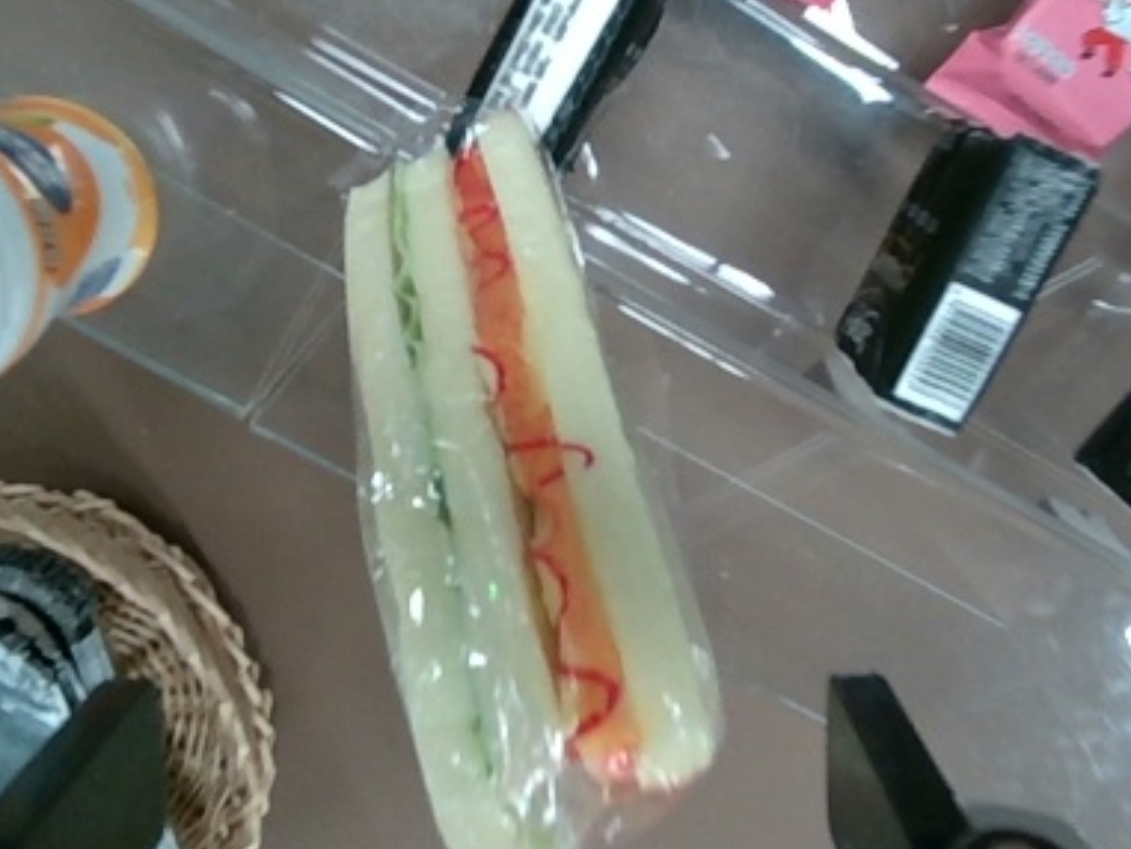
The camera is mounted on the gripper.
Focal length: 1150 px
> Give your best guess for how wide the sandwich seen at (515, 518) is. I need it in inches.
2.1 inches
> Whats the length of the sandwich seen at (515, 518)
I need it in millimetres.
146 millimetres
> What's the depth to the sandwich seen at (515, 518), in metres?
0.206 metres
